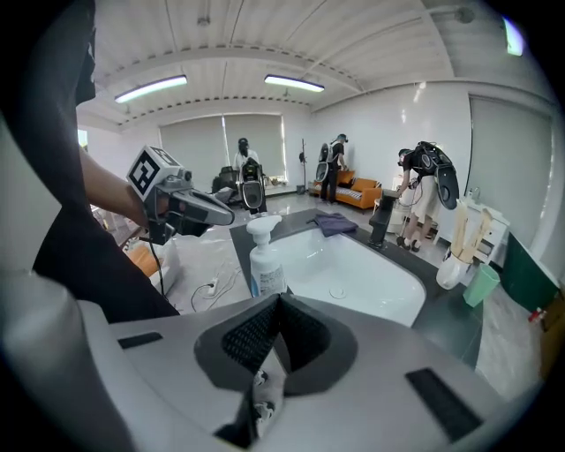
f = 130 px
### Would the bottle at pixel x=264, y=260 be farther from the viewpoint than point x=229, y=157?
no

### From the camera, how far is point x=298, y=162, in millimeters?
approximately 3811 mm

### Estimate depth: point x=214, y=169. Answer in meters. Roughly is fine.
approximately 3.12 m

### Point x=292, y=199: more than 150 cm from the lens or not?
yes

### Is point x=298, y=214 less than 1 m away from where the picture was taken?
yes

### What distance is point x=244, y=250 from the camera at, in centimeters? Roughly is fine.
approximately 42 cm

